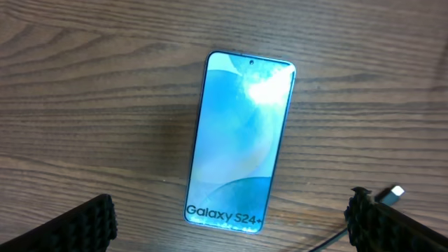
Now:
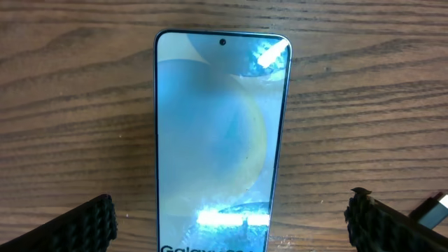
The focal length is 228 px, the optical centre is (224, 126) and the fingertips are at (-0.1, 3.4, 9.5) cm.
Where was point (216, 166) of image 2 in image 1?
[238, 147]
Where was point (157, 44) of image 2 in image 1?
[209, 59]
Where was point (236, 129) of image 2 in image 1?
[254, 122]
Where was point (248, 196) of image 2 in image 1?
[257, 171]
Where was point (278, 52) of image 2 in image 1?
[286, 73]
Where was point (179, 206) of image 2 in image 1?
[206, 175]
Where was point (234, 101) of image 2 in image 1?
[255, 103]
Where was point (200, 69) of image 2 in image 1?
[235, 79]
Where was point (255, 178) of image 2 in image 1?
[263, 158]
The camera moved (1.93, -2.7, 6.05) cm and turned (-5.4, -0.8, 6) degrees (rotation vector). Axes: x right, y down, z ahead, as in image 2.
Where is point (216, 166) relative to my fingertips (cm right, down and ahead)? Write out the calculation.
In image 1: (238, 147)
Lens distortion: small
Without the rotation = (238, 147) rotated by (5.4, 0.8, -6) degrees = (242, 124)
Shift in y = 124 - 166 = -42 px
Pixels from centre = 124 - 126 = -2 px
Depth = (focal length × move down - pixels from centre × move ahead) / shift = (228 × (-2.7) - (-2) × 6.05) / (-42) = (-615.6 - (-12.1)) / (-42) = -603.5 / (-42) = 14.4 cm
Right of the camera = (x - centre x) × depth / focal length = (216 - 224) × 14.4 / 228 = -0.5 cm
Down from the camera = (y - centre y) × depth / focal length = (166 - 126) × 14.4 / 228 = 2.5 cm
From the fingertips = (right, down, depth) - fingertips = (-0.5, 2.5, 14.4) - (-0.1, 3.4, 9.5) = (-0.4, -0.9, 4.9) cm
Between the fingers? no
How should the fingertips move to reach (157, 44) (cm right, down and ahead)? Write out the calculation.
In image 1: (209, 59)
Lens distortion: small
Without the rotation = (209, 59) rotated by (5.4, 0.8, -6) degrees = (203, 37)
Shift in x = 203 - 157 = 46 px
Pixels from centre = 203 - 224 = -21 px
Depth = (focal length × move right - pixels from centre × move ahead) / shift = (228 × 1.93 - (-21) × 6.05) / 46 = (440.04 - (-127.05)) / 46 = 567.09 / 46 = 12.3 cm
Right of the camera = (x - centre x) × depth / focal length = (157 - 224) × 12.3 / 228 = -3.6 cm
Down from the camera = (y - centre y) × depth / focal length = (44 - 126) × 12.3 / 228 = -4.4 cm
From the fingertips = (right, down, depth) - fingertips = (-3.6, -4.4, 12.3) - (-0.1, 3.4, 9.5) = (-3.5, -7.8, 2.8) cm
Between the fingers? no
